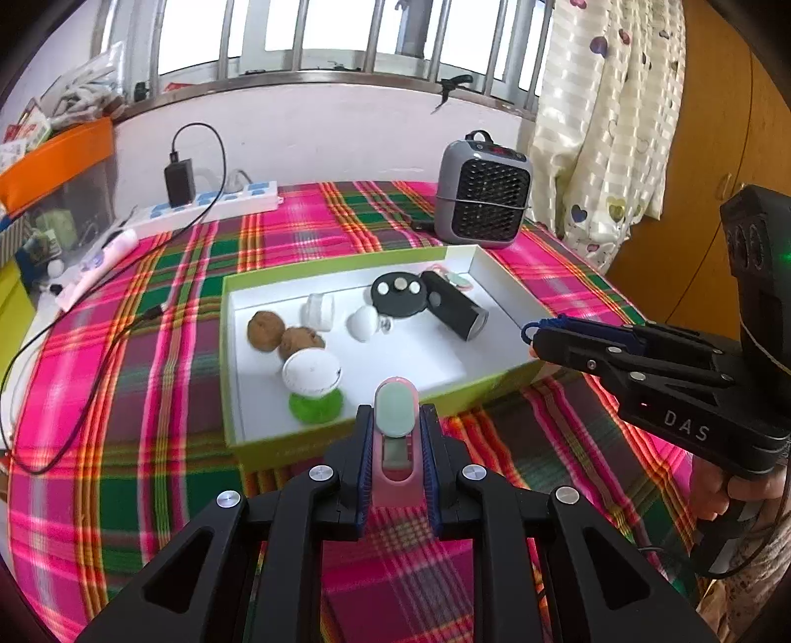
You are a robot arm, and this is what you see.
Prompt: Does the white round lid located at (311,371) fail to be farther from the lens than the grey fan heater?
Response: yes

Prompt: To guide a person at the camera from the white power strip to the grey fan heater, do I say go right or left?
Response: right

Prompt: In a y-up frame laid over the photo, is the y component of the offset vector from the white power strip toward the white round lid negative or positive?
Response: negative

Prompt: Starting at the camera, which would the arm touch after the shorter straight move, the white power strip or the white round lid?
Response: the white round lid

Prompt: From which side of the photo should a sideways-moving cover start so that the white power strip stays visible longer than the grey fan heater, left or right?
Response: right

